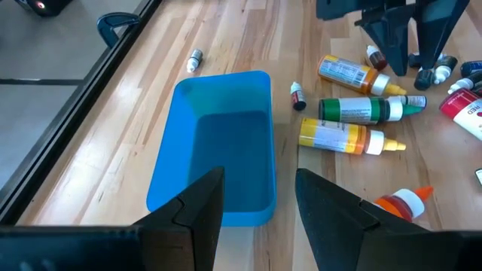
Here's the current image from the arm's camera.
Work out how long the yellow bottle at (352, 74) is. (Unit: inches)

Roughly 4.8 in

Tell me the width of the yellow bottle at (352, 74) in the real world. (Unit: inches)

Roughly 1.4 in

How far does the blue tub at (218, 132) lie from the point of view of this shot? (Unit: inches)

Roughly 13.8 in

